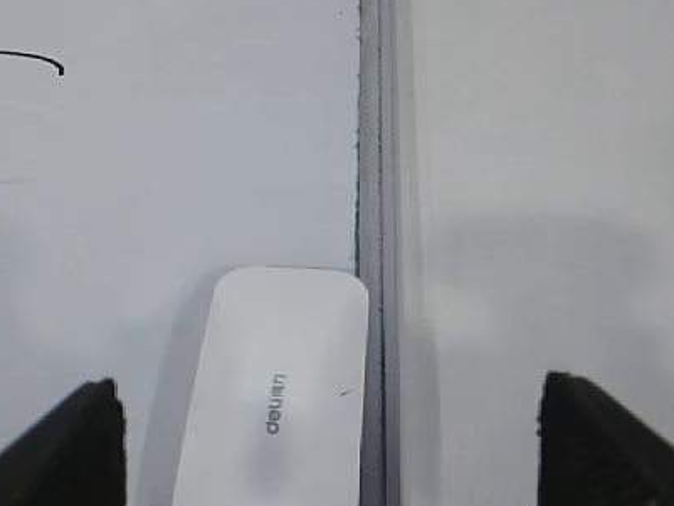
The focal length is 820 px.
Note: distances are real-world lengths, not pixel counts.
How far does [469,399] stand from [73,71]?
0.266 meters

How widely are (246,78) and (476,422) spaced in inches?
8.49

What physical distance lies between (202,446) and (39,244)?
143 millimetres

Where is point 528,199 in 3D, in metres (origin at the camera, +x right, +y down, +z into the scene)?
(0.089, -0.025, 0.384)

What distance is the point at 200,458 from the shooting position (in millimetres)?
275

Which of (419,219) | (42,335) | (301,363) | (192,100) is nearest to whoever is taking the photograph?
(301,363)

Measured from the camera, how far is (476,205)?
0.382m

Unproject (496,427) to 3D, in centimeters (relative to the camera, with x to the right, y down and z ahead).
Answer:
(6.2, 6.8, 31.9)

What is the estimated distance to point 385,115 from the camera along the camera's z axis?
0.414m

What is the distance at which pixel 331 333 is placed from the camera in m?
0.307

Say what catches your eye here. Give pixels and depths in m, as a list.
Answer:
- eraser (268, 442): 0.277 m

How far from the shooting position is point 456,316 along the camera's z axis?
0.348m

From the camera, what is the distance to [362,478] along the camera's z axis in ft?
0.977

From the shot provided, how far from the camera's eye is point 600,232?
373mm

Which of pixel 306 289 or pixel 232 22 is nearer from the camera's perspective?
pixel 306 289

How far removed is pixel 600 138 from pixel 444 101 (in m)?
0.079

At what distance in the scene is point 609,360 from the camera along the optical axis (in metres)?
0.335

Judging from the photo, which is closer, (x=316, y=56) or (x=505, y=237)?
(x=505, y=237)
